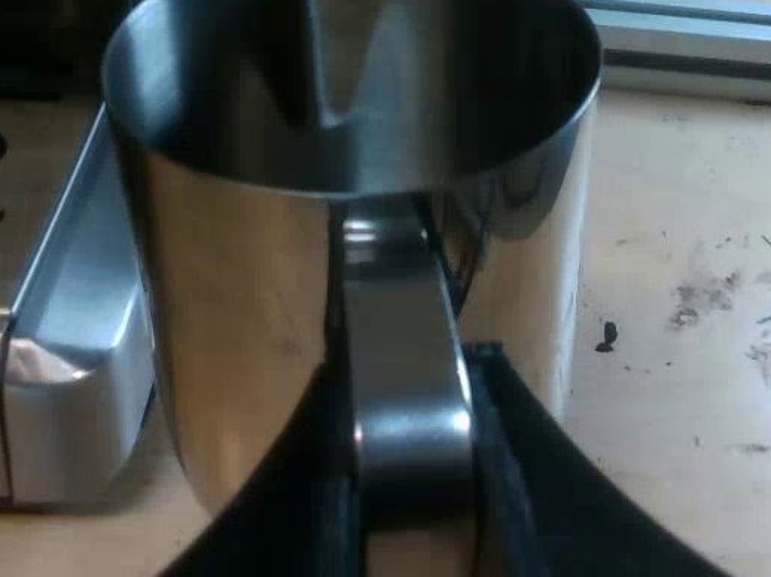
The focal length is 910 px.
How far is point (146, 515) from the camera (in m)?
0.238
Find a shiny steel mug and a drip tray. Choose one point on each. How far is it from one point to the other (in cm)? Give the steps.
Shiny steel mug: at (350, 115), depth ≈ 19.2 cm
Drip tray: at (30, 376), depth ≈ 20.4 cm
Difference across the image ≈ 9.2 cm
Depth difference = 20.4 - 19.2 = 1.2 cm
Distance = √(difference across the image² + depth difference²) = √(9.2² + 1.2²) = 9.3 cm
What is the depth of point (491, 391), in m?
0.095
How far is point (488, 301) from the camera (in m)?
0.139
